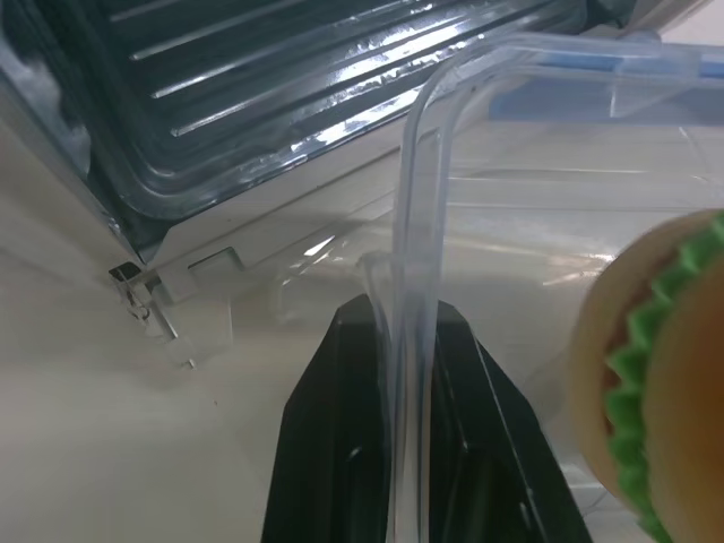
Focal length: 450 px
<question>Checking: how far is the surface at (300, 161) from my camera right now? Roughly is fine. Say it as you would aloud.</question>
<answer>Fourteen centimetres</answer>
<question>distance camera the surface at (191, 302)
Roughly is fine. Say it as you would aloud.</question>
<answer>Fifteen centimetres</answer>
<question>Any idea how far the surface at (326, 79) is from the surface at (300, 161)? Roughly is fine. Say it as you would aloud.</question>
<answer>Three centimetres</answer>
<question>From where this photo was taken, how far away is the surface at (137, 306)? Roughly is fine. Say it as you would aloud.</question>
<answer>Fifteen centimetres</answer>
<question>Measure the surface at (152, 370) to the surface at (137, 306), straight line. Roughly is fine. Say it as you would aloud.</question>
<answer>Two centimetres</answer>
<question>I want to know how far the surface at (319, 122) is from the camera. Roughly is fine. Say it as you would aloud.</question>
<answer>Fourteen centimetres</answer>
